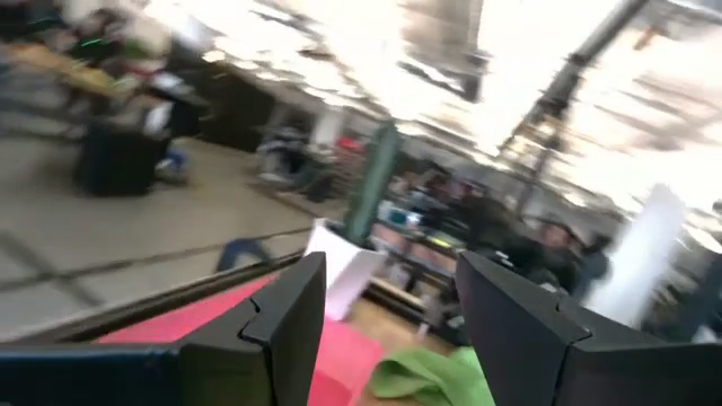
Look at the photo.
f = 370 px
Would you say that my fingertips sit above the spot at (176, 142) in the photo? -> No.
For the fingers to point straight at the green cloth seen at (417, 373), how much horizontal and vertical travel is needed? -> 2 in right / 13 in down.
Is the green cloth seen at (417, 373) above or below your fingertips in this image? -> Below.
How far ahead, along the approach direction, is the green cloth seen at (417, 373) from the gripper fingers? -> 12 in.
